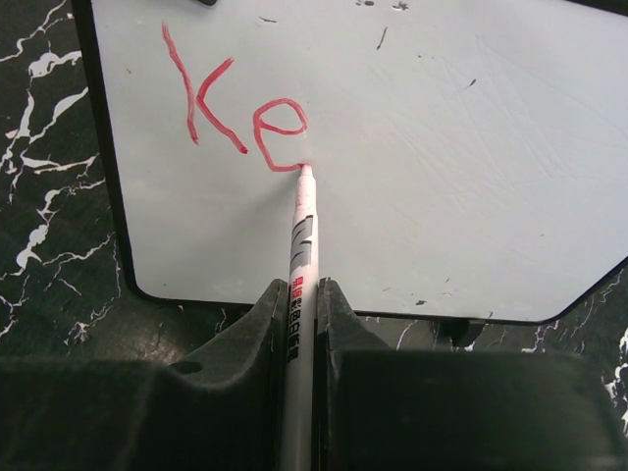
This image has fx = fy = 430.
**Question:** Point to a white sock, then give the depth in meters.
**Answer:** Not visible.

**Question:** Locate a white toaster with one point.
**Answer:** White toaster not visible.

**Question:** How far does the camera sit from the spot at (457,107)?
**Answer:** 0.171 m.

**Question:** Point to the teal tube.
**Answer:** Can't see any teal tube.

